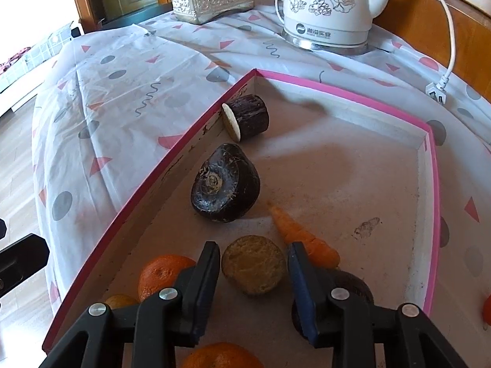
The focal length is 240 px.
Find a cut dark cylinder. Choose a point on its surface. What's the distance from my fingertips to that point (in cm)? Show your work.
Where the fingertips would meet: pixel (255, 250), depth ≈ 12.9 cm
Cut dark cylinder: pixel (246, 118), depth ≈ 17.8 cm
Ahead = object depth - fingertip depth = 17.8 - 12.9 = 4.9 cm
Right of the fingertips ≈ -0.6 cm
Down from the fingertips ≈ -8.6 cm
Distance = sqrt(ahead^2 + right^2 + down^2) = sqrt(4.9^2 + (-0.6)^2 + (-8.6)^2) = 9.9 cm
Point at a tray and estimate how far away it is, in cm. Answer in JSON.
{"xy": [351, 166], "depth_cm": 18.5}
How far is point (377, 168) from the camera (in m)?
0.183
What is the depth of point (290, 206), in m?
0.166
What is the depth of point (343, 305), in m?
0.067
